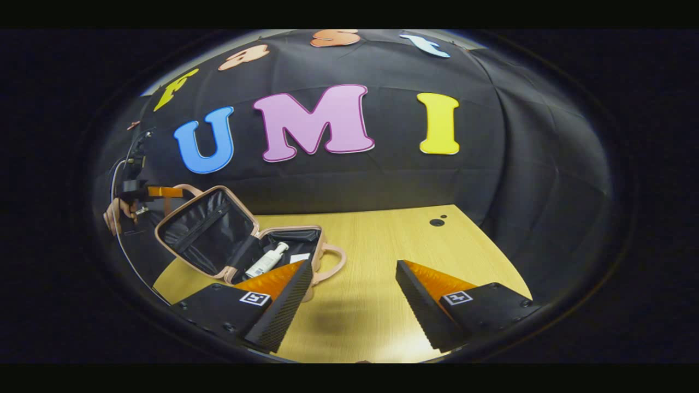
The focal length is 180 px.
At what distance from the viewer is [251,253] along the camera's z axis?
430 mm

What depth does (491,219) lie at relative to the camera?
25.72 inches

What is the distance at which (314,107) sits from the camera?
17.72 inches

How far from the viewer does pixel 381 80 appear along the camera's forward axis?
1.359 ft

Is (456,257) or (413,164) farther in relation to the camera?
(413,164)

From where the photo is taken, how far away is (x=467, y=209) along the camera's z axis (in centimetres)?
67.7

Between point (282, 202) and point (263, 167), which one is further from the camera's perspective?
point (282, 202)

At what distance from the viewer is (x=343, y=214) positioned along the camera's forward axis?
2.268ft

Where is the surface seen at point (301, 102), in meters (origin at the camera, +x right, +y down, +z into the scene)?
(-0.150, -0.340, 0.439)

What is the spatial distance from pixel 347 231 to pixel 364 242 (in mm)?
84

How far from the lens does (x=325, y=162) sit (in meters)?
0.548

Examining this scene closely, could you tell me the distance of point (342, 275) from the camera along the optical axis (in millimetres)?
403

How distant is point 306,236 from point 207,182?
518 millimetres

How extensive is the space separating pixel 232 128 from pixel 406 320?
2.577ft

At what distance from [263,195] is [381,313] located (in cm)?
59.7

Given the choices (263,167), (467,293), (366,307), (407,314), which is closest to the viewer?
(467,293)

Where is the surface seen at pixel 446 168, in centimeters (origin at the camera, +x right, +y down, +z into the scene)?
(35.7, -13.8, 56.8)

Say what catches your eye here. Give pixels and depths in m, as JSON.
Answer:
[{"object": "pink suitcase", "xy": [295, 248], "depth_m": 0.491}]
